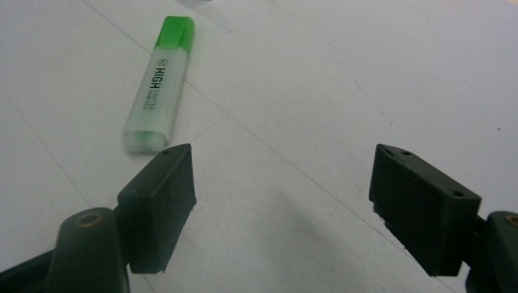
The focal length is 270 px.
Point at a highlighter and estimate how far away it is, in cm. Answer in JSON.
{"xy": [159, 84], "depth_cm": 16.6}
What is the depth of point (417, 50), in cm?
22.3
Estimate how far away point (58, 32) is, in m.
0.212
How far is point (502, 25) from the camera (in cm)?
24.9
